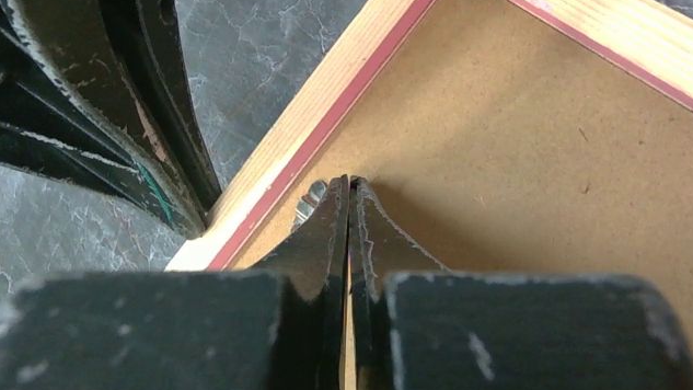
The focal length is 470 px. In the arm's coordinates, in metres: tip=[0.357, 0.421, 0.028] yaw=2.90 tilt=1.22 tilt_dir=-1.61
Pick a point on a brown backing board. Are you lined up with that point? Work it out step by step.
Brown backing board: pixel (542, 170)
Spot straight below the gripper: (361, 191)
Error right in the picture ≈ 0.057 m
Error up in the picture ≈ 0.001 m
Picture right, in the arm's axes = (cos(yaw), sin(yaw)) = (cos(2.90), sin(2.90)) = (-0.971, 0.239)
Picture up, in the arm's axes = (-sin(yaw), cos(yaw)) = (-0.239, -0.971)
Move = error right * picture right + error up * picture up = 0.057 * (-0.971, 0.239) + 0.001 * (-0.239, -0.971) = (-0.056, 0.013) m
Target = tip + move = (0.357, 0.421) + (-0.056, 0.013) = (0.301, 0.434) m
Distance to move = sqrt((-0.056)^2 + 0.013^2) = 0.057 m
Lined up (within 0.02 m)? 0.057 >= 0.02, so no
